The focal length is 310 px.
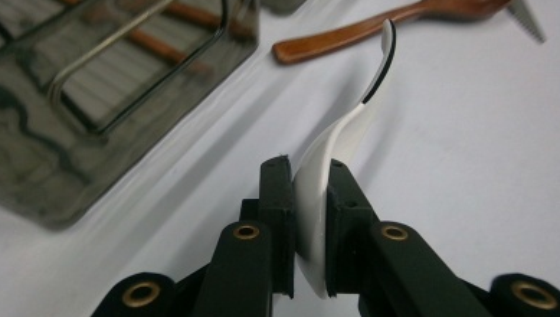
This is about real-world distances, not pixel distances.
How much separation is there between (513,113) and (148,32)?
220mm

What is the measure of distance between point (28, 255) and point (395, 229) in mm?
143

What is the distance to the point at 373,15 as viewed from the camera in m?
0.216

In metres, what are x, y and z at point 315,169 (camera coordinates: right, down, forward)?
(0.011, 0.003, 0.096)

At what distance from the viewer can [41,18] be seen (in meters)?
0.196

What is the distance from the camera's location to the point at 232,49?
167 millimetres

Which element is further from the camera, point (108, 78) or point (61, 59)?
point (108, 78)

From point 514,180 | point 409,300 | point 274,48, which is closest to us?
point 409,300

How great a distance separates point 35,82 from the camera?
8.7cm

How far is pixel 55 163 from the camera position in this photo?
10.8 cm

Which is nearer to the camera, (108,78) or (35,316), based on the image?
(35,316)

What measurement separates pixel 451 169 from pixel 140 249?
0.151 m

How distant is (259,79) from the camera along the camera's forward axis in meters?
0.180

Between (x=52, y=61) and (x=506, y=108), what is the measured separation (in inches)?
8.46

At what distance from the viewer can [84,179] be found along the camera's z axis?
4.88 inches

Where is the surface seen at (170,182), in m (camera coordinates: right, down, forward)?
(-0.051, 0.011, 0.145)

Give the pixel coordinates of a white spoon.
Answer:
(341, 134)

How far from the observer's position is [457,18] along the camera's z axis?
0.718 feet
